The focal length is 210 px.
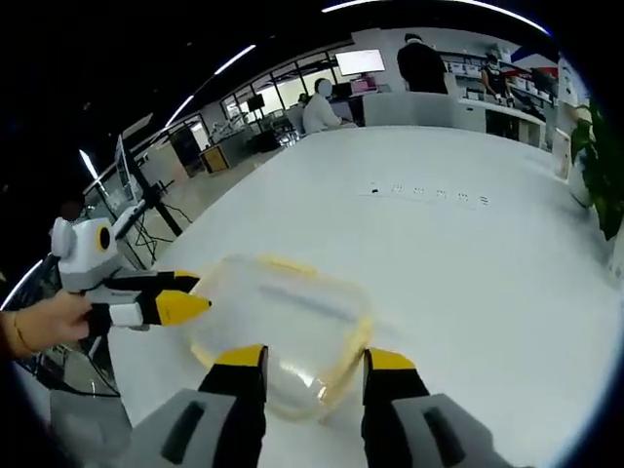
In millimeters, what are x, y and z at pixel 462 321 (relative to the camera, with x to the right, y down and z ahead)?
(148, 71, 153)

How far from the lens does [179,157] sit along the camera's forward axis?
436.0 cm

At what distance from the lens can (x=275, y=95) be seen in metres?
3.637

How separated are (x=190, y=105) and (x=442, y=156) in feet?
19.699

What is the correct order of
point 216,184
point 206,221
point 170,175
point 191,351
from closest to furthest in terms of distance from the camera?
point 191,351
point 206,221
point 216,184
point 170,175

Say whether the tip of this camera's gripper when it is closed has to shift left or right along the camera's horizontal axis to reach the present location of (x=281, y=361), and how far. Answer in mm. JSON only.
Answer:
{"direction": "left", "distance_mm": 41}

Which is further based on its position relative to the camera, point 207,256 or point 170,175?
point 170,175

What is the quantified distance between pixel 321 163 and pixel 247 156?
419.7 cm

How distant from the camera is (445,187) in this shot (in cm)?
31.4

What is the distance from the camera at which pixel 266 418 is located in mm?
138

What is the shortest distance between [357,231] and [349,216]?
0.135ft

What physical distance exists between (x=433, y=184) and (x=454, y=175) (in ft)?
0.259

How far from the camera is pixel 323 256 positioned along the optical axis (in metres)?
0.276

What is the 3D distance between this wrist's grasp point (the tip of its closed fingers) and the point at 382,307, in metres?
0.092

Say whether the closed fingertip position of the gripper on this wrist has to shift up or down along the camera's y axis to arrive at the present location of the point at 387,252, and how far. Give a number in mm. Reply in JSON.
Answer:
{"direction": "up", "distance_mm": 51}

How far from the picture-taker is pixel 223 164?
12.498 ft

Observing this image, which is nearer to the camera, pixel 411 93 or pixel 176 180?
pixel 411 93

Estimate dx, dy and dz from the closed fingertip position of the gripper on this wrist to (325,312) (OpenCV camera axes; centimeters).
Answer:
(0.0, 0.5, 6.1)

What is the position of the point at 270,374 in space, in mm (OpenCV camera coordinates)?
(-39, 115, 159)

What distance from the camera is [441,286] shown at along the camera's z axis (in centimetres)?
19.0

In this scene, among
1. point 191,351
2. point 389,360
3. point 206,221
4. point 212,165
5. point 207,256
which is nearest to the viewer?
point 389,360

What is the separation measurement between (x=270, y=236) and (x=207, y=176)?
471.1cm

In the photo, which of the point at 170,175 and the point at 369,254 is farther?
the point at 170,175

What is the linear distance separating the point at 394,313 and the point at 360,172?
1.157 feet

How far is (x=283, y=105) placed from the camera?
12.385ft

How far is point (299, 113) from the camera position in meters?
1.575

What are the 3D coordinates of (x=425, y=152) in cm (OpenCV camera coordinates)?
(30.4, -26.1, 45.0)
